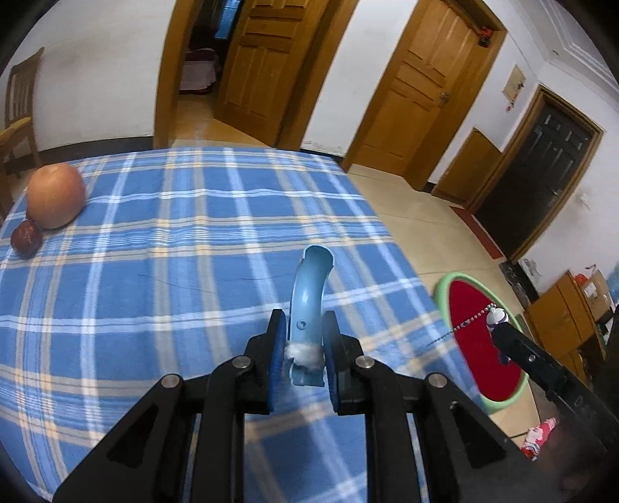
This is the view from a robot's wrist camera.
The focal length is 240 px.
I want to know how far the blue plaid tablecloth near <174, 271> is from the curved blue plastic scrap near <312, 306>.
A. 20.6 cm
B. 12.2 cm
B
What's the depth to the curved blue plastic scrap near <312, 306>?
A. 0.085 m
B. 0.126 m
B
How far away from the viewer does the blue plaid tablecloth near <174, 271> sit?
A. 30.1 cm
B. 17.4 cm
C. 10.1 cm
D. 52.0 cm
B
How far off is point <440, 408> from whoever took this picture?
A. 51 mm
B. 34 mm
A
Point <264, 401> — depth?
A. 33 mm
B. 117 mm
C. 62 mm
C
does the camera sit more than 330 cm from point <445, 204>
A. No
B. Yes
A
